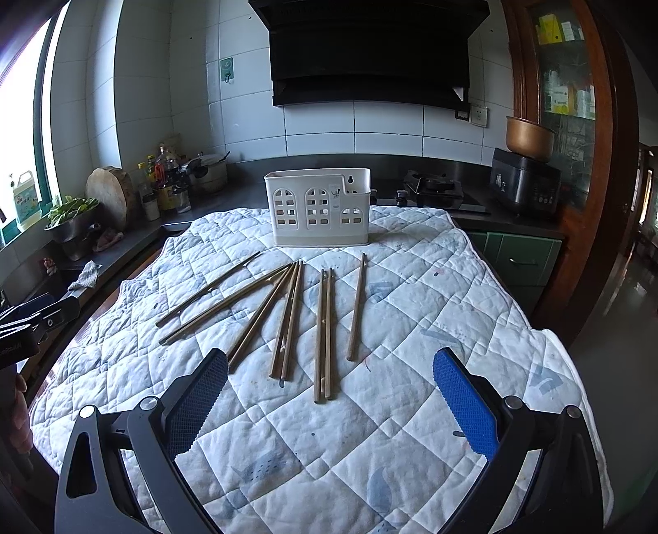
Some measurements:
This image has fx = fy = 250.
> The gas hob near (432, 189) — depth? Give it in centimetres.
88.2
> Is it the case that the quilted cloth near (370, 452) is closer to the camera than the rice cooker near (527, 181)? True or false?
true
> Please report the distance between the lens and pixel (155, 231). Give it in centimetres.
76.6
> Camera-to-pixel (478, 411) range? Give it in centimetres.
6.4
